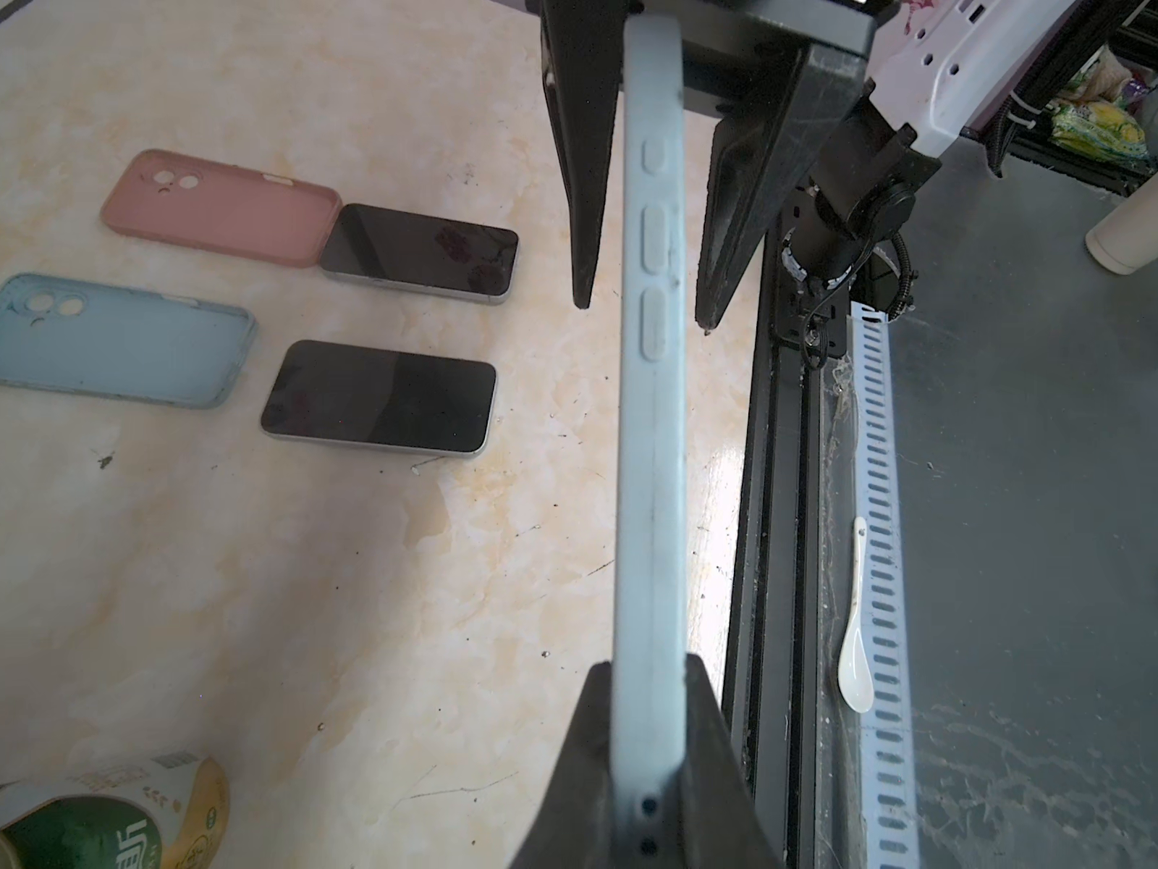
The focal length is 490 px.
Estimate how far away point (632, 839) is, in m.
0.063
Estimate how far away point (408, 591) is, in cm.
30.4
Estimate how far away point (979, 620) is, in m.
0.366
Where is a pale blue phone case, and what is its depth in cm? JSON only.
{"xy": [651, 451], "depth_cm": 7.3}
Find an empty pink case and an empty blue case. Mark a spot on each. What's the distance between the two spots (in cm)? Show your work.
Empty pink case: pixel (213, 207), depth ≈ 38.3 cm
Empty blue case: pixel (100, 339), depth ≈ 32.9 cm
Gap across the image ≈ 10.9 cm
Depth gap = 38.3 − 32.9 = 5.4 cm
Straight-line distance = √(gap across the image² + depth gap²) = √(10.9² + 5.4²) = 12.2 cm
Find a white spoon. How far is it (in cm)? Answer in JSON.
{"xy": [857, 639], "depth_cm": 33.5}
